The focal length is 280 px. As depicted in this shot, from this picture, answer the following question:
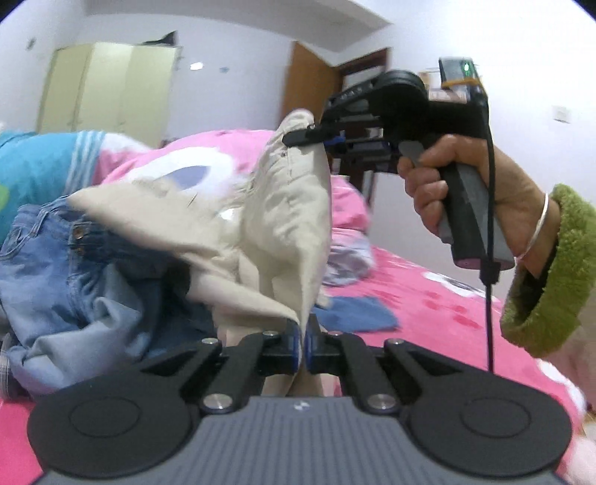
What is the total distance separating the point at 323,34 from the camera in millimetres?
2335

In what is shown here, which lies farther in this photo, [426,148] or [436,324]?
[436,324]

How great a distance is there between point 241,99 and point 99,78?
133.7 cm

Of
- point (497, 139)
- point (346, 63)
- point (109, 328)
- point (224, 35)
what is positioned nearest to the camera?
point (109, 328)

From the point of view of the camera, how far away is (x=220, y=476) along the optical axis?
38 mm

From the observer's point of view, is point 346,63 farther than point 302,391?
Yes

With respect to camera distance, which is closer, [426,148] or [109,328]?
[426,148]

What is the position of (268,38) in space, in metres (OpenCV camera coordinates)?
(-0.310, -2.196, 2.149)

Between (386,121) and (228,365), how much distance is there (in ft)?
0.697

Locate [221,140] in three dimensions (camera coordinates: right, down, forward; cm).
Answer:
(-20.6, -31.2, 67.3)

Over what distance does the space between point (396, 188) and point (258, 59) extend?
1812 mm

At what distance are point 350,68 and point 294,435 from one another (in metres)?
3.184

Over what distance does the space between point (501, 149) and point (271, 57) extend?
2245mm

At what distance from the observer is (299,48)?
1.995 m

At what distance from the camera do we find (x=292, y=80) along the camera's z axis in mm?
2140

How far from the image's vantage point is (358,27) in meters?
2.141

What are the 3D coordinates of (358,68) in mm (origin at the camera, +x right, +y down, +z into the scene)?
(620, -1971, 2360)

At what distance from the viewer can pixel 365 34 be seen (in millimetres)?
2170

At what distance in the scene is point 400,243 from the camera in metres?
2.025

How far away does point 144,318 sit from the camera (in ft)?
0.942

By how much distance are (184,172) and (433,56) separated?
2105 millimetres

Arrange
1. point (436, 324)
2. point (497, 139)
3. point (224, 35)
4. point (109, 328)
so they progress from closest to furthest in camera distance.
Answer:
1. point (109, 328)
2. point (436, 324)
3. point (497, 139)
4. point (224, 35)

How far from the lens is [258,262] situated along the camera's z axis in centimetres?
18.1
